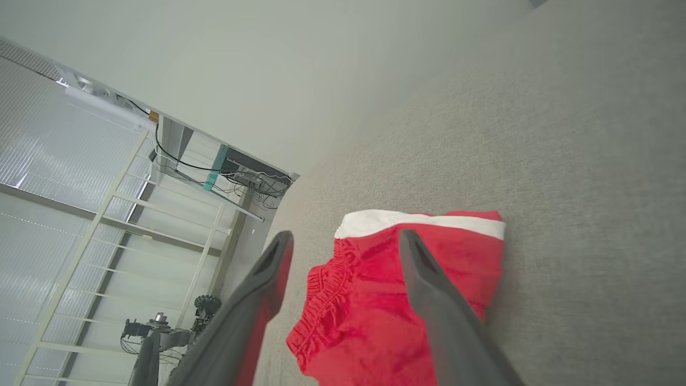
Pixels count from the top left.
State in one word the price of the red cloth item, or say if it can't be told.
Unknown

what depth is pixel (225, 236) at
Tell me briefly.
Roughly 86 inches.

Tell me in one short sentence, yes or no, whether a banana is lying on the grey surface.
No, there is no banana on the grey surface.

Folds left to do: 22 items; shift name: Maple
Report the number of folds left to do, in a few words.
22 items

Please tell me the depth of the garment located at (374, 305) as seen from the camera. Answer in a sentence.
The camera is 7 inches from the garment located at (374, 305).

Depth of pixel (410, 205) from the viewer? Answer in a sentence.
Pixel (410, 205) sits about 10 inches away.

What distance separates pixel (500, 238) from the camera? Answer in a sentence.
Pixel (500, 238) sits about 6 inches away.

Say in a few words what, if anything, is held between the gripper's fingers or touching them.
Apparently nothing; the fingers are open

